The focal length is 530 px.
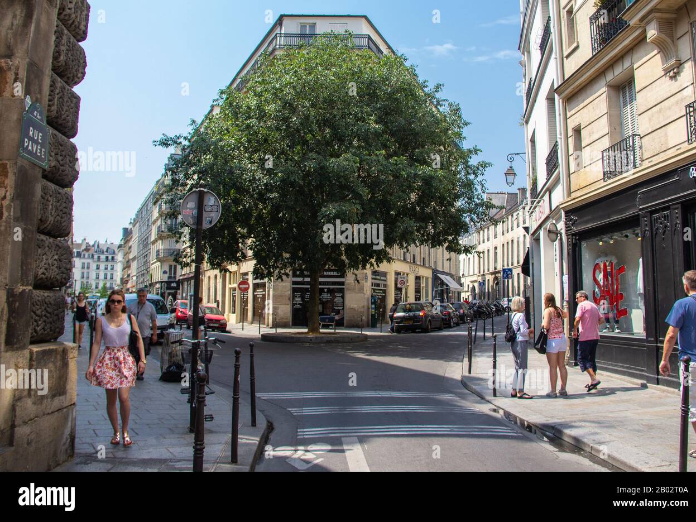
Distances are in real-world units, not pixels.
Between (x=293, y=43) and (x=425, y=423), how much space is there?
36.9 metres

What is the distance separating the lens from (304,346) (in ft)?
63.3

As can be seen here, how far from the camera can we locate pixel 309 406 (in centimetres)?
866

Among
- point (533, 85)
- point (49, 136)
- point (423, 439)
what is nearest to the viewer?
point (49, 136)

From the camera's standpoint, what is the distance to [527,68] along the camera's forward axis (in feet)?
71.5

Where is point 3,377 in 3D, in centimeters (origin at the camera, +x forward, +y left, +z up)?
(435, 279, -95)

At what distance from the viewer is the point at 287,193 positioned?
18396mm

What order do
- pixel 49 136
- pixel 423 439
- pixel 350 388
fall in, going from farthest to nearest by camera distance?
1. pixel 350 388
2. pixel 423 439
3. pixel 49 136

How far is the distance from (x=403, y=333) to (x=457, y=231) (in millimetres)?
8678

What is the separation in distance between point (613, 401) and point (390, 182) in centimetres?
1128

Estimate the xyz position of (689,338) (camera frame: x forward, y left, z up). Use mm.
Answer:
(5737, -3695, -834)

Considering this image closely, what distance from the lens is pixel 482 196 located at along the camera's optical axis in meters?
22.9

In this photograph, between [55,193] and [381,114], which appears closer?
[55,193]

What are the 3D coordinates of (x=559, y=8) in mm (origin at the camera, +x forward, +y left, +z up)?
(14443, -5756, 6866)

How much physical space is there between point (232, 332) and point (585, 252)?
20.1 metres

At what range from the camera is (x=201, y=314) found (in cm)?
1907

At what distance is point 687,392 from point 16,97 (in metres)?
6.58

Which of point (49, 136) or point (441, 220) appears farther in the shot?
point (441, 220)

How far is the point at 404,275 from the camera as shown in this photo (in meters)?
42.1

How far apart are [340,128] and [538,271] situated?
887 centimetres

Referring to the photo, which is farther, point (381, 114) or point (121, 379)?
point (381, 114)

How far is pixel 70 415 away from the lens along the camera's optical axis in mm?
5305

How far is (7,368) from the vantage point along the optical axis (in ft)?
14.5
